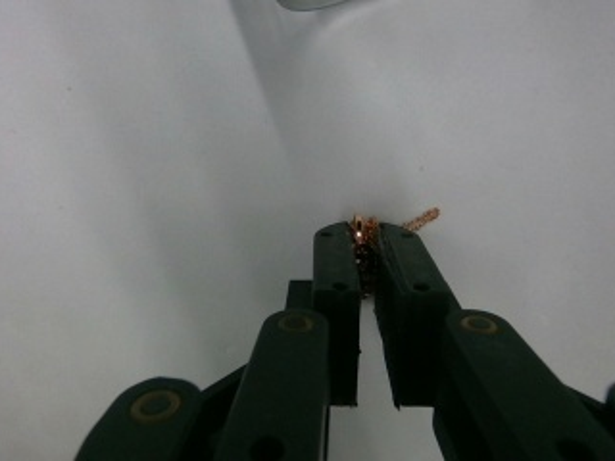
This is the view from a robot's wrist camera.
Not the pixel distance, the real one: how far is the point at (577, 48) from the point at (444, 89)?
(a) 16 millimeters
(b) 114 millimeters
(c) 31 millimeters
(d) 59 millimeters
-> (c)
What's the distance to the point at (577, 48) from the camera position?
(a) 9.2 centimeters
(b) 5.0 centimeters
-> (a)
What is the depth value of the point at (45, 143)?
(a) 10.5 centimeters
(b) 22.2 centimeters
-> (a)
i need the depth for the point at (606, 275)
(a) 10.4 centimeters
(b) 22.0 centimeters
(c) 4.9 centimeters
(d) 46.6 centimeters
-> (a)
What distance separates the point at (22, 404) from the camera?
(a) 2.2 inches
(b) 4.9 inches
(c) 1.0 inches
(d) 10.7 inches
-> (b)
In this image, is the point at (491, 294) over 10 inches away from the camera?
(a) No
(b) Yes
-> (a)
